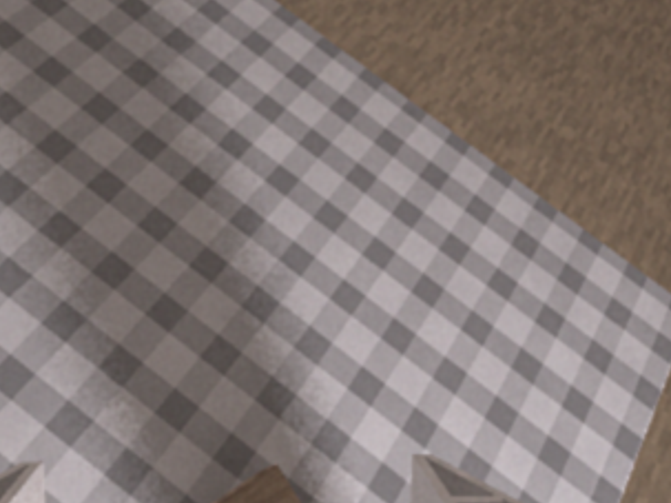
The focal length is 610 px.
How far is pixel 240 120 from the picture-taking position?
364 millimetres

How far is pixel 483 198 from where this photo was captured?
398mm

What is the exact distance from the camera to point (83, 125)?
0.330 meters

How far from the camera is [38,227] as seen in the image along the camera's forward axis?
0.981 feet

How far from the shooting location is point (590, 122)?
1460 mm

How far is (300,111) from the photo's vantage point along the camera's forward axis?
0.380 metres
